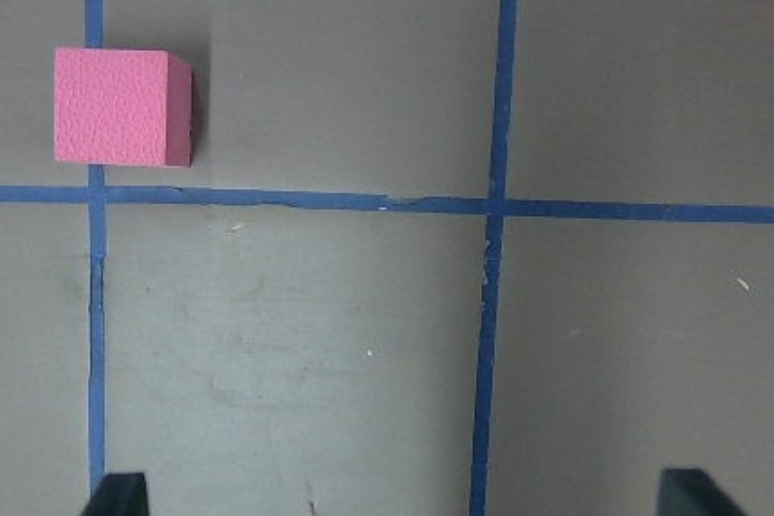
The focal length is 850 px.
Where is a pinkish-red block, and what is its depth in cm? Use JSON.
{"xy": [119, 101], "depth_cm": 44.3}
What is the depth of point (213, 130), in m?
0.50
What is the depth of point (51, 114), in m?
0.51
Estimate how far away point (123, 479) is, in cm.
14.0
